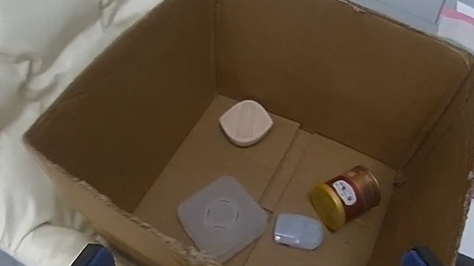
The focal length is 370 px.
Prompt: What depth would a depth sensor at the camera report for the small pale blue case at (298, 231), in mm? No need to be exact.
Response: 406

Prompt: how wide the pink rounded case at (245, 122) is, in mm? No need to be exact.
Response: 67

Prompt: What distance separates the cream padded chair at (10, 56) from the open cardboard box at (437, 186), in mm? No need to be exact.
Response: 461

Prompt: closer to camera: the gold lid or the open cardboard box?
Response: open cardboard box

